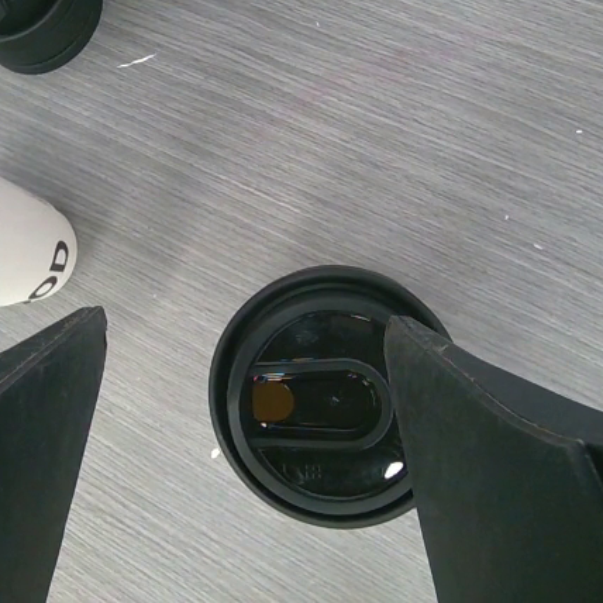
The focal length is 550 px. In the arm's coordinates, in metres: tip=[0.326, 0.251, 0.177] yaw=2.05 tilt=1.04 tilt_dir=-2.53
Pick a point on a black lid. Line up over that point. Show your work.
Black lid: pixel (328, 413)
Spot straight below the gripper: (265, 333)
Offset right in the picture ≈ 0.019 m
Offset up in the picture ≈ -0.026 m
Picture right, in the arm's axes = (cos(yaw), sin(yaw)) = (cos(2.05), sin(2.05)) = (-0.461, 0.887)
Picture up, in the arm's axes = (-sin(yaw), cos(yaw)) = (-0.887, -0.461)
Move = offset right × picture right + offset up × picture up = 0.019 × (-0.461, 0.887) + (-0.026) × (-0.887, -0.461) = (0.014, 0.029) m
Goal = tip + move = (0.326, 0.251) + (0.014, 0.029) = (0.340, 0.280) m
Length of the move = √(0.014² + 0.029²) = 0.032 m
Lined up to begin with (within 0.02 m)? 0.032 ≥ 0.02, so no
